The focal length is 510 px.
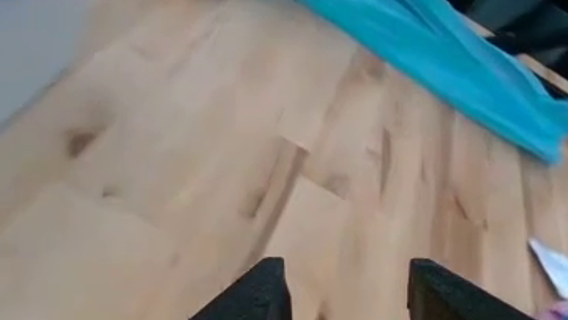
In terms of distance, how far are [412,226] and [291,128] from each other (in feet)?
0.42

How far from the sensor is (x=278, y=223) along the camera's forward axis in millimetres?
353

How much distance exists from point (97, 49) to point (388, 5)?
348mm

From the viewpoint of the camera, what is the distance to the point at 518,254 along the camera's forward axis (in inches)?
17.61

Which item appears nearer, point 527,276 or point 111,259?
point 111,259

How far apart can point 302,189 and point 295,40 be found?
20.7 cm

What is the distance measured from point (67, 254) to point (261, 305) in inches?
8.94

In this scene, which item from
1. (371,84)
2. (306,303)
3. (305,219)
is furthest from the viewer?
(371,84)

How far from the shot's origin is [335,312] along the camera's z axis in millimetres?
321

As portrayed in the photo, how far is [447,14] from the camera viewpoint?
59.8 cm

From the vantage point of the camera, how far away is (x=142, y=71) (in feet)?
1.31

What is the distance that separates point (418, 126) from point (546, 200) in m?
0.16

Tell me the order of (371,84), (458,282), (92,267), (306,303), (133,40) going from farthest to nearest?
1. (371,84)
2. (133,40)
3. (306,303)
4. (92,267)
5. (458,282)

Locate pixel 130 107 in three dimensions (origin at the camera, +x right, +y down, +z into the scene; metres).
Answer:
(-0.108, -0.036, 0.369)

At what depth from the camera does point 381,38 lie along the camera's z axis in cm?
59.1

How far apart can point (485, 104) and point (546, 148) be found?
8.8 centimetres

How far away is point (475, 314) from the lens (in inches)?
2.96

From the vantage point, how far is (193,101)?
40.1 centimetres

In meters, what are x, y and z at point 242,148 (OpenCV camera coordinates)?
(-0.031, -0.008, 0.388)

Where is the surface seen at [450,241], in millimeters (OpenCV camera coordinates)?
(139, 69, 418)

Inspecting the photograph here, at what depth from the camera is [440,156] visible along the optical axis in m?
0.50

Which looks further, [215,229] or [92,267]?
[215,229]

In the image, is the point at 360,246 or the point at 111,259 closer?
the point at 111,259
